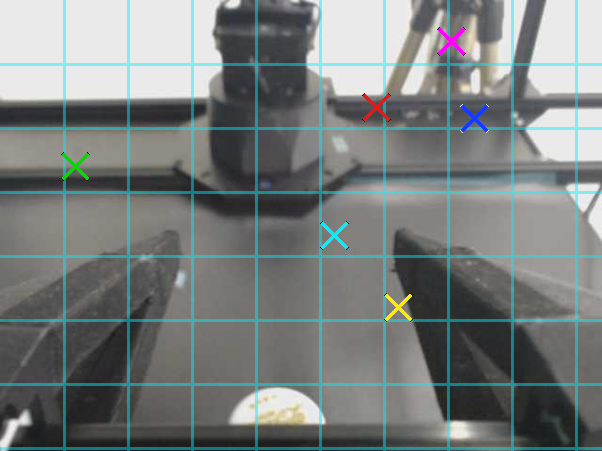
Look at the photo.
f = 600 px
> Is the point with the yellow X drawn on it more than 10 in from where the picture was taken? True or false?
True.
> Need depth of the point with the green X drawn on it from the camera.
23.1 in.
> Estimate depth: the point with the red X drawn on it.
27.6 in.
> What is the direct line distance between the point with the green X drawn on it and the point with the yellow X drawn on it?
13.6 in.
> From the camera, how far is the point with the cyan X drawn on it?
20.6 in.
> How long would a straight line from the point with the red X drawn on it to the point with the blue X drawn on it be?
4.6 in.
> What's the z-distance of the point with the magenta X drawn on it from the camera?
29.7 in.
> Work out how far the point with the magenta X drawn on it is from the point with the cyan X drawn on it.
14.7 in.
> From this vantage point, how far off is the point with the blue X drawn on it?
27.8 in.
